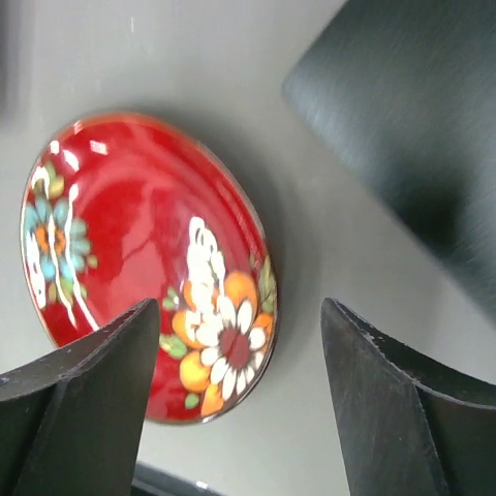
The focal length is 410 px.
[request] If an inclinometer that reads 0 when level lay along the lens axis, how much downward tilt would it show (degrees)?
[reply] 61
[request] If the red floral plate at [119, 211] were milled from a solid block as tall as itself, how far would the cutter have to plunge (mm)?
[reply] 13
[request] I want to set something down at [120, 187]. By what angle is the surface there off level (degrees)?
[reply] 10
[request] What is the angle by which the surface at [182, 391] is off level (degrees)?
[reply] 21
